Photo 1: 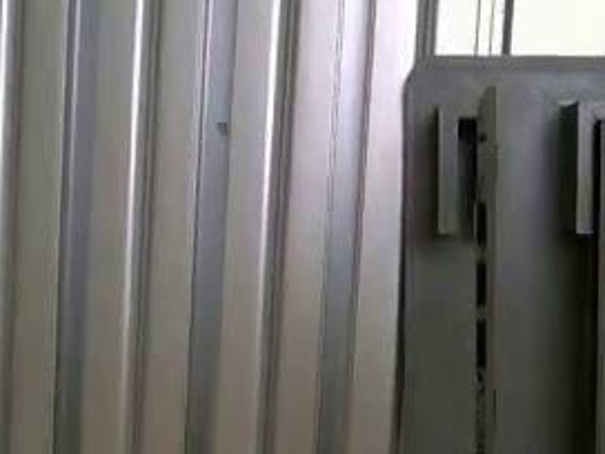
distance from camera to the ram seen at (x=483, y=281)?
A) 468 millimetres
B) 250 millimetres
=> B)
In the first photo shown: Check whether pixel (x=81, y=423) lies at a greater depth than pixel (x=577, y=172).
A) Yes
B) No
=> A)
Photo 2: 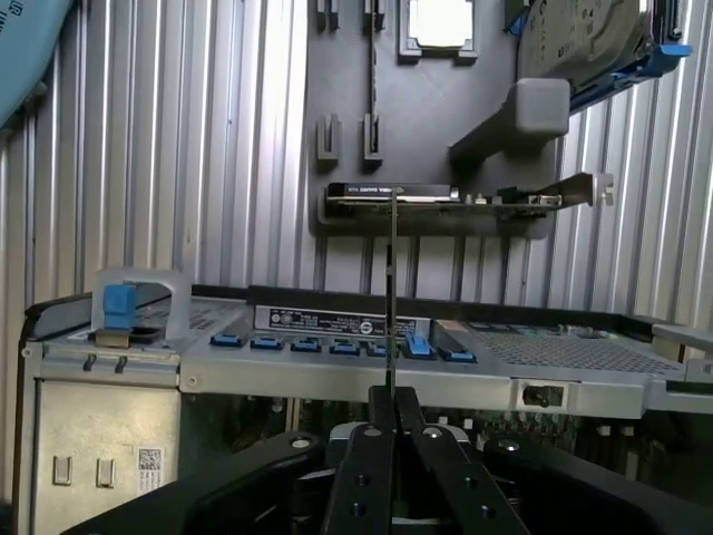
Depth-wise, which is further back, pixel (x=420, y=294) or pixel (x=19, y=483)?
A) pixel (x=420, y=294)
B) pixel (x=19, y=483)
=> A)
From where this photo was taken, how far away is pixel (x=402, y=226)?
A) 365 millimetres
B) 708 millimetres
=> A)
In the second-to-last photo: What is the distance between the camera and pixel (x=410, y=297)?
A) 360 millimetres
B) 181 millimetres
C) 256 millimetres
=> C)
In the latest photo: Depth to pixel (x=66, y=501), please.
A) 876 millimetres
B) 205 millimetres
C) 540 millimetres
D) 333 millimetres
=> B)
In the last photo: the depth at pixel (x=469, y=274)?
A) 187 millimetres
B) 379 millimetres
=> B)
